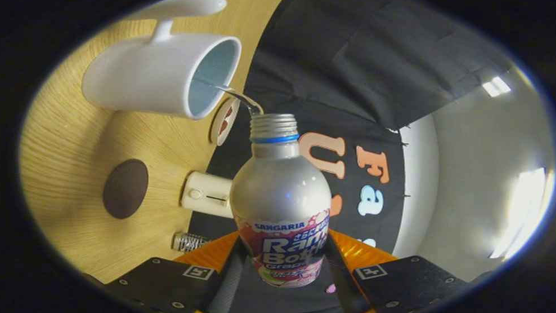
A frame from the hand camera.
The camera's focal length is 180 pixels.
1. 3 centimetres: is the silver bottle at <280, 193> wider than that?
yes
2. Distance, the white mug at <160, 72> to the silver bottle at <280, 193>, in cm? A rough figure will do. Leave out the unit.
9
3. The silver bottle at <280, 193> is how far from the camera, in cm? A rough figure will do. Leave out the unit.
9
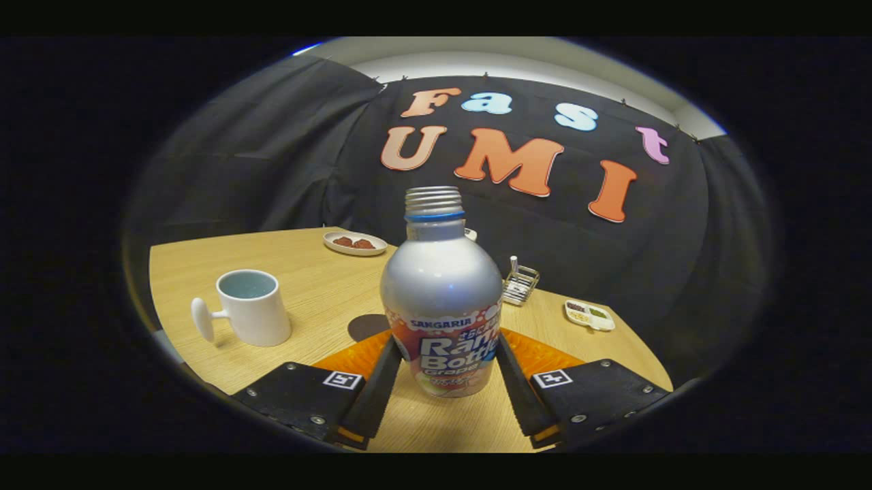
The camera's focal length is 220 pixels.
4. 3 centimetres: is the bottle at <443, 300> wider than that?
yes
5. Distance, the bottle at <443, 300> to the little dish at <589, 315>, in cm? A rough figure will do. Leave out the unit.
59
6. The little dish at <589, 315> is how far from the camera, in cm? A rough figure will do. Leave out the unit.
49
